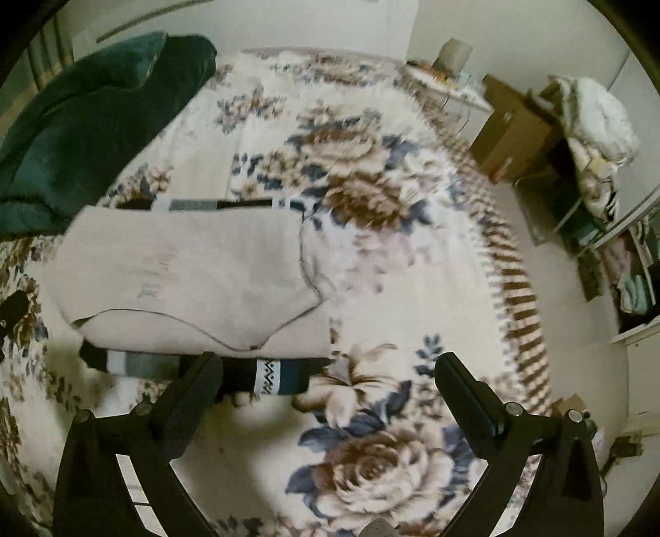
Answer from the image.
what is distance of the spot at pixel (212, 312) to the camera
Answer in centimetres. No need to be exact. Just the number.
19
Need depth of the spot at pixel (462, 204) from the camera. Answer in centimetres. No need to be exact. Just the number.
46
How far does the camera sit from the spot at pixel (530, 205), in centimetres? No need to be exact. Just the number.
133
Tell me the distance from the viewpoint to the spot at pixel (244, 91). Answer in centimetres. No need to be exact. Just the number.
56
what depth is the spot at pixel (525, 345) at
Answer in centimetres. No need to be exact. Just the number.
36
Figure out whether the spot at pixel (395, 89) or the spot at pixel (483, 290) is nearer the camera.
spot at pixel (483, 290)
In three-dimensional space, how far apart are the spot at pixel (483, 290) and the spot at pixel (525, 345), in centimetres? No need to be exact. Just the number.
14
